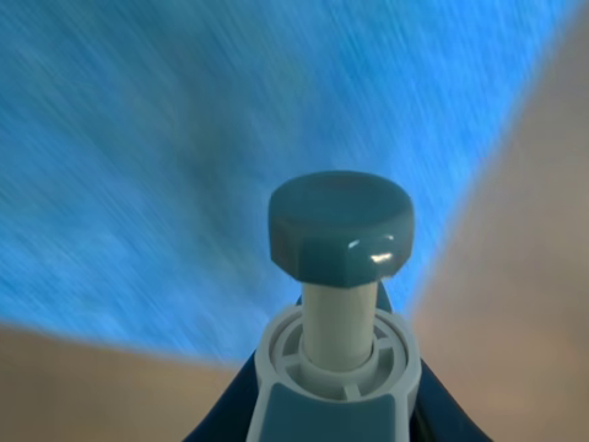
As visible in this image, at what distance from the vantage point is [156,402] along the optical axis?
26.7 centimetres

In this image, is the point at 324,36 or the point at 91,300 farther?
the point at 91,300

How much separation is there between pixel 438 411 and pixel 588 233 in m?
0.240

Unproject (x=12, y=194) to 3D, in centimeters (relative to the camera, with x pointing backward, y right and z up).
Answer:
(-20.4, -13.8, 1.3)

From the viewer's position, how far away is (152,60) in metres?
0.183

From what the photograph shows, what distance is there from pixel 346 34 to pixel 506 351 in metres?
0.238

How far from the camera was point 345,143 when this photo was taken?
20.2 cm

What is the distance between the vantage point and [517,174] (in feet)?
0.717

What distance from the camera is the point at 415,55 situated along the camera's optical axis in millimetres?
187

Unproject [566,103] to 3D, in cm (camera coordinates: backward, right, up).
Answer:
(-20.4, 14.7, 6.3)

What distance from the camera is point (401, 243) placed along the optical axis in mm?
66

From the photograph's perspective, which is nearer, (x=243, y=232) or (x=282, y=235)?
(x=282, y=235)

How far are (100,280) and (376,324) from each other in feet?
0.627

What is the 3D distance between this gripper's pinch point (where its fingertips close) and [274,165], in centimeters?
12.8

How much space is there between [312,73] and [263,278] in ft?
0.378

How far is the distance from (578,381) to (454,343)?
0.394 feet

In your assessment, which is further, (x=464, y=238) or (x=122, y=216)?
(x=464, y=238)

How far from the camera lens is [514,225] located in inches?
9.13

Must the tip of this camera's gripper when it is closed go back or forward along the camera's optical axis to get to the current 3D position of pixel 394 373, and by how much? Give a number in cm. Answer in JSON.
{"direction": "back", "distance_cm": 2.4}

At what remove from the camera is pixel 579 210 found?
0.231m

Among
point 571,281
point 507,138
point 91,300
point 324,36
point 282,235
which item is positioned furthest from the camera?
point 571,281

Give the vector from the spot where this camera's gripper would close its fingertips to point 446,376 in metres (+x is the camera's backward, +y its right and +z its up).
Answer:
(-0.182, 0.102, -0.075)

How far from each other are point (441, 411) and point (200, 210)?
0.559 feet

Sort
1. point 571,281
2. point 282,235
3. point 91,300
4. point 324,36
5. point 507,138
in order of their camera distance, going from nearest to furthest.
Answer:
point 282,235 → point 324,36 → point 507,138 → point 91,300 → point 571,281

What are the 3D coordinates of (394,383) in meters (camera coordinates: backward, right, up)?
(-0.070, 0.018, -0.029)

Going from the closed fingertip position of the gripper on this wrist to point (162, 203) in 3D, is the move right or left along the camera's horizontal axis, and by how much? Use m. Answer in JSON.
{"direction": "left", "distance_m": 0.074}

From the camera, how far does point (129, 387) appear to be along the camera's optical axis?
260 millimetres
